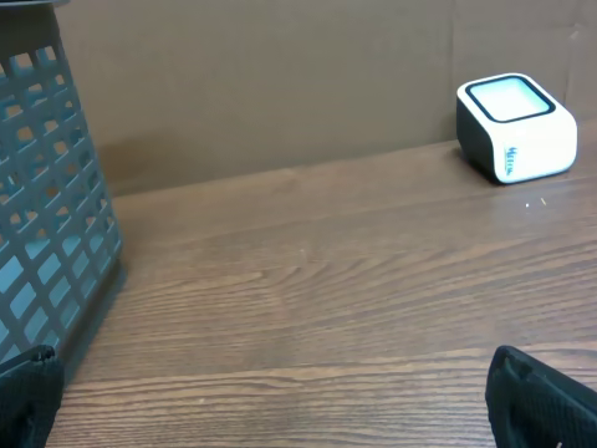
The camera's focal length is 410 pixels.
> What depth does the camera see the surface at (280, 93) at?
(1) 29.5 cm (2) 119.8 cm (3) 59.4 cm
3
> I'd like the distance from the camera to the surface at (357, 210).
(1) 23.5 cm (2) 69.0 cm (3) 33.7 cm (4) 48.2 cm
4
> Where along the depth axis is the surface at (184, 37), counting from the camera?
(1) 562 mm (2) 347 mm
1
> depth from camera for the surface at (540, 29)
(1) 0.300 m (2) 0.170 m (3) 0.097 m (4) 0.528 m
4
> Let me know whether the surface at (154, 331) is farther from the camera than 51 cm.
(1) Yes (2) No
2
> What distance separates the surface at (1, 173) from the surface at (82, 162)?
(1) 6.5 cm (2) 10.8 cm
2
